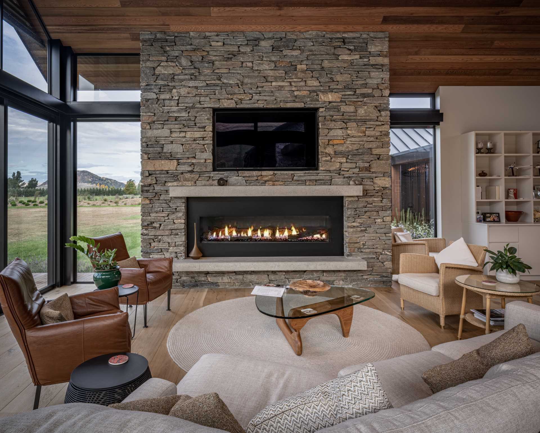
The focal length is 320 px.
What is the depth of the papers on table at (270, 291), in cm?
290.5
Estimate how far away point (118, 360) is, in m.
1.587
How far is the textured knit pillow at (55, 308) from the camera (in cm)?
205.5
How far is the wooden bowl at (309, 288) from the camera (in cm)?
294.3
